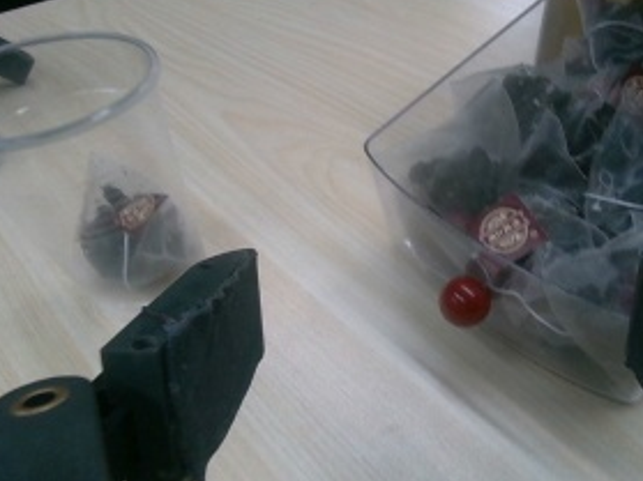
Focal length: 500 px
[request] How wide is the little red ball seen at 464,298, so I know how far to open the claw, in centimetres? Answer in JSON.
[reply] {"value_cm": 1.7}
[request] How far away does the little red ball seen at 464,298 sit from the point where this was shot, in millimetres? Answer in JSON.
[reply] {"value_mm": 165}
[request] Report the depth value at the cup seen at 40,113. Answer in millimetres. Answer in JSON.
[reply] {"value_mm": 180}
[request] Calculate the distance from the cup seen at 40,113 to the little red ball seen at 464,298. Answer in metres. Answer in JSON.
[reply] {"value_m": 0.165}
